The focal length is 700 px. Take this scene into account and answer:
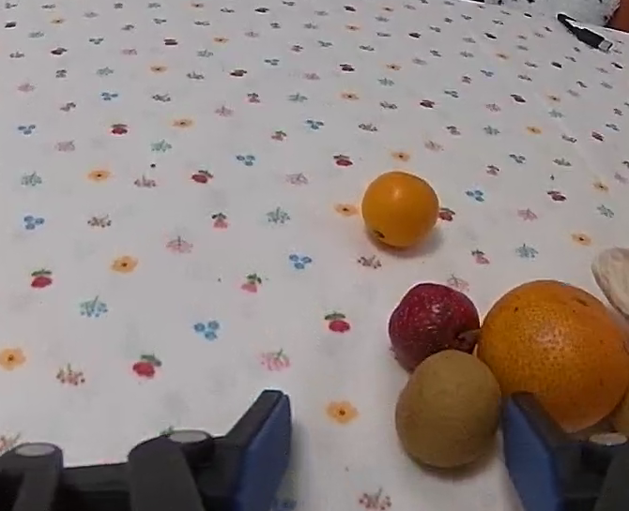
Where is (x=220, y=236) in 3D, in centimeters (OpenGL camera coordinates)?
(-3.1, 0.6, -22.8)

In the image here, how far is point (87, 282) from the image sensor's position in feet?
0.67

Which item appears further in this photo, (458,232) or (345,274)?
(458,232)

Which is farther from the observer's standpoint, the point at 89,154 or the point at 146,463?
the point at 89,154

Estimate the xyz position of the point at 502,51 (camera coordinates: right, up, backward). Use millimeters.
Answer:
(111, 123, -396)

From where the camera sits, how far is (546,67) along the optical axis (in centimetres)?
39.1

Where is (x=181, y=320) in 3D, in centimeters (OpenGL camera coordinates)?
(-3.8, -1.8, -19.8)

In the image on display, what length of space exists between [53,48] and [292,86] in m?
0.12

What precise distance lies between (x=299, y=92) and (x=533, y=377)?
19.5 centimetres

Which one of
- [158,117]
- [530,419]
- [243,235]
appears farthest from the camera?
[158,117]

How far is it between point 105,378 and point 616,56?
1.319ft

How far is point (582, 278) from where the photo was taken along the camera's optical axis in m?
0.24

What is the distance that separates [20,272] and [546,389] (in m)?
0.15

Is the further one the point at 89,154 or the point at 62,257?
the point at 89,154

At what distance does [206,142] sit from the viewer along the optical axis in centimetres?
27.1

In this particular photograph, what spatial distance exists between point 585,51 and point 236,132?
27.5 cm

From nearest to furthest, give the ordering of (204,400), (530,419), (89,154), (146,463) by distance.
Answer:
(146,463) → (530,419) → (204,400) → (89,154)

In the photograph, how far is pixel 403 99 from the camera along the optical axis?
32.5 cm

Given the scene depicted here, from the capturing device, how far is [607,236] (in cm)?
26.0

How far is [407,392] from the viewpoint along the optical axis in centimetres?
16.4

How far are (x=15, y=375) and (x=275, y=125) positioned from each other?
15.6 cm

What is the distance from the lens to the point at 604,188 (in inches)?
11.42

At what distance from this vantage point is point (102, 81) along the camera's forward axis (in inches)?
11.71
